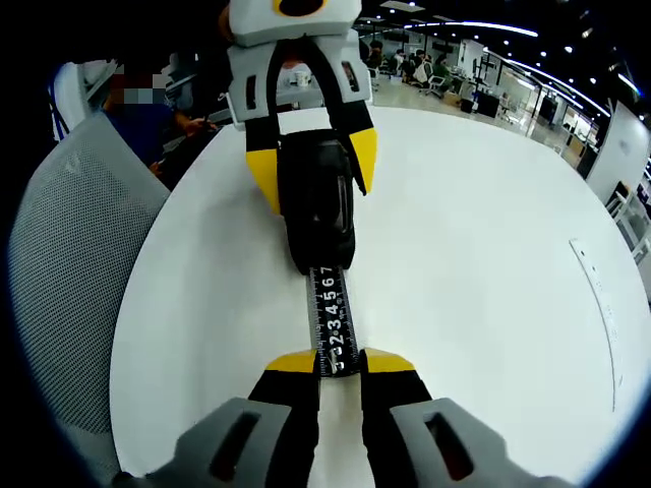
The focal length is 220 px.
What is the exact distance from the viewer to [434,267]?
6.30 inches

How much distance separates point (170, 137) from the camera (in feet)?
2.727

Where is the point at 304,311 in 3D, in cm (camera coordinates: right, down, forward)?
(-2.0, 4.3, 14.2)

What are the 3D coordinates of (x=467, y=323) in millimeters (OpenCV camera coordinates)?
(98, 55, 129)

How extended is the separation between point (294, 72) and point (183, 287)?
1134 millimetres

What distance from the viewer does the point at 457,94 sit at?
119.02 inches

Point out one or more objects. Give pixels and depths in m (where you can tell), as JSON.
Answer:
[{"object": "black tape measure case", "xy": [317, 198], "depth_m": 0.120}, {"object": "numbered blade", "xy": [331, 323], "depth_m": 0.122}, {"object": "grey mesh chair", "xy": [70, 295]}, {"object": "white power strip", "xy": [602, 303]}]

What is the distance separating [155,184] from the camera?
227 millimetres

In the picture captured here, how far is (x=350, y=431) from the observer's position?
9.3 centimetres

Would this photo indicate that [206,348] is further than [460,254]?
No

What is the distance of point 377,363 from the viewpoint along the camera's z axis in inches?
3.49

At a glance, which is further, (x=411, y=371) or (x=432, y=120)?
(x=432, y=120)

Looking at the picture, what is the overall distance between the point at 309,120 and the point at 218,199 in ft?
0.846

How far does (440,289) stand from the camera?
0.486ft

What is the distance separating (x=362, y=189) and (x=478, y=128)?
496mm

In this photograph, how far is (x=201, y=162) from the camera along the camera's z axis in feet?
0.968

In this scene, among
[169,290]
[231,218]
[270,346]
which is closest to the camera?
[270,346]

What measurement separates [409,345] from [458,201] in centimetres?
17.0
